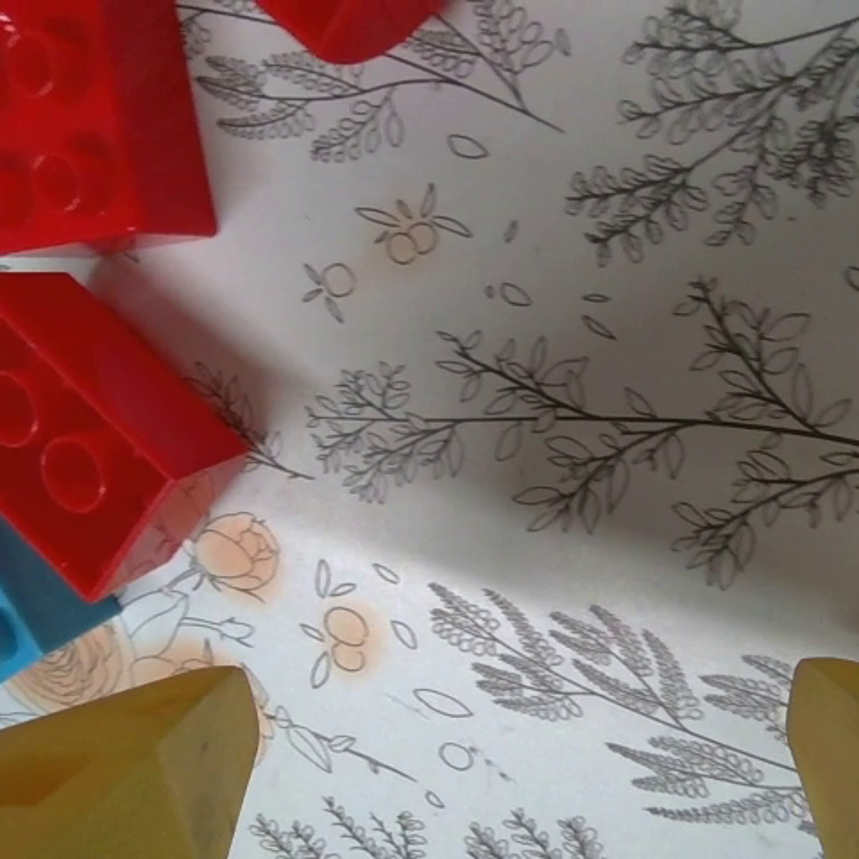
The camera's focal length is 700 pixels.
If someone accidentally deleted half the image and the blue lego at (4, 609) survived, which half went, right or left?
right

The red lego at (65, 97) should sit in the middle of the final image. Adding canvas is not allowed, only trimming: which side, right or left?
right

